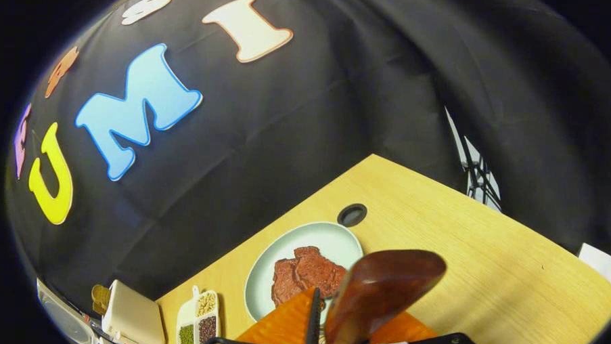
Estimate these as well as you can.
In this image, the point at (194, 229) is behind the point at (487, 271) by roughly 0.369 m.
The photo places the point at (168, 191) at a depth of 0.489 m.
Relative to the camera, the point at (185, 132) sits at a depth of 0.483 m.
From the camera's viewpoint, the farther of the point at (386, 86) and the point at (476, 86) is the point at (386, 86).
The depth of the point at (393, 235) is 0.277 m.
